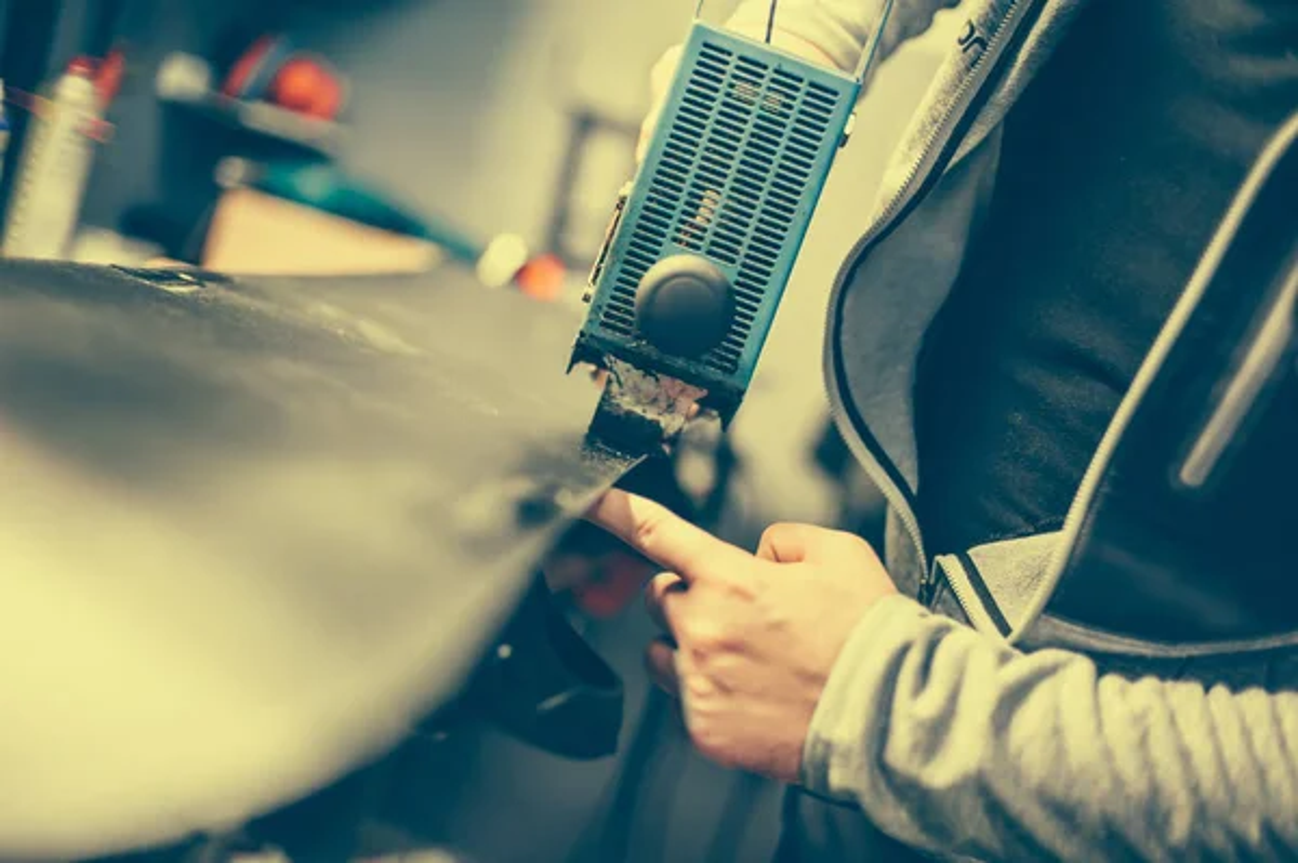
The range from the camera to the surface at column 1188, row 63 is 49.4cm.
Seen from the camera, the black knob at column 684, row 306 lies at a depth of 48.0cm.
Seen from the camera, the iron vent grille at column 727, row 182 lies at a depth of 51.9cm.
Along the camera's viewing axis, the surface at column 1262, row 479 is 43.8cm out.
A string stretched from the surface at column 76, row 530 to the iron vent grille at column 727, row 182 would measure 31.9cm.
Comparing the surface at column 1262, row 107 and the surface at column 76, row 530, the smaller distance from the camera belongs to the surface at column 76, row 530.
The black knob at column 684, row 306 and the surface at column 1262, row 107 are 26.2cm apart.
